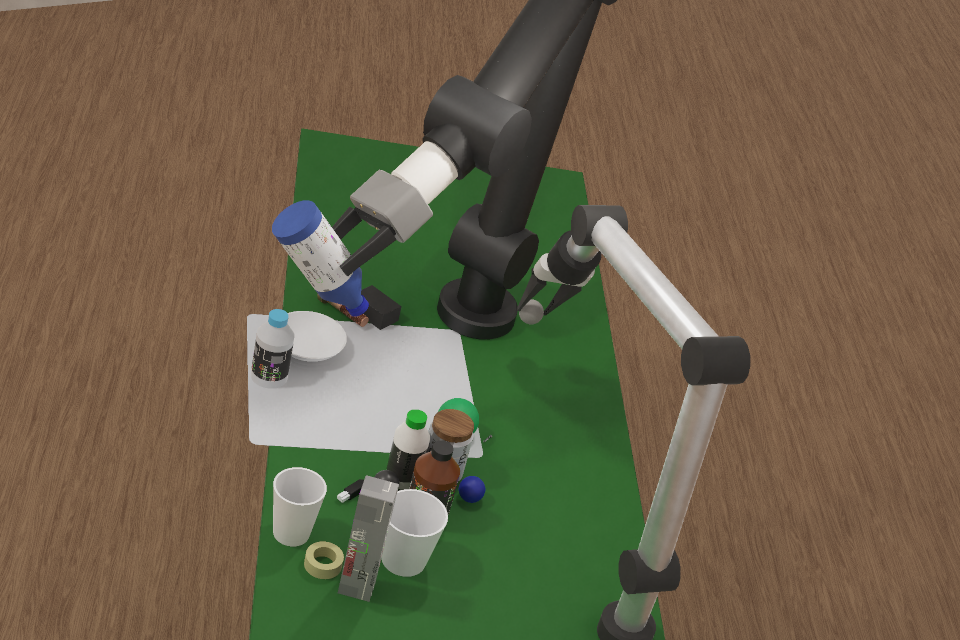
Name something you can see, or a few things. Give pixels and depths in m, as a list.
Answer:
- bottle [273, 351]: 2.323 m
- ball [532, 312]: 2.402 m

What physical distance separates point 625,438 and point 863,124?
324.7 centimetres

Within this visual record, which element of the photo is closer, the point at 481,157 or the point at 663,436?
the point at 481,157

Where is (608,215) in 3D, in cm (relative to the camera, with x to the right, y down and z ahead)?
(18.4, -15.0, 217.0)

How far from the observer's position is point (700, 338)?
1.837m

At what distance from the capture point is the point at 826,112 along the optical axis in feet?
17.654

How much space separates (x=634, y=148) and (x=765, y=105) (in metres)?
0.697

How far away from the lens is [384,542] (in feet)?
6.633

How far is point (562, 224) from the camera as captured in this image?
2917 millimetres

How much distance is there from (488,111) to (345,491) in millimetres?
589

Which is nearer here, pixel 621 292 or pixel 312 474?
pixel 312 474

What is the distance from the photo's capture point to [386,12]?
5286 mm

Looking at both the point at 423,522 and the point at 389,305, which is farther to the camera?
the point at 389,305

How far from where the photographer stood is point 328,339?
248.2 centimetres

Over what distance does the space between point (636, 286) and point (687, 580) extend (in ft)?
5.020

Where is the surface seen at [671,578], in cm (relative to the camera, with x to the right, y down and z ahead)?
(25.5, 34.4, 201.1)

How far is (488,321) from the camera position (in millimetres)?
2564

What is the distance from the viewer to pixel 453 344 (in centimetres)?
255.2
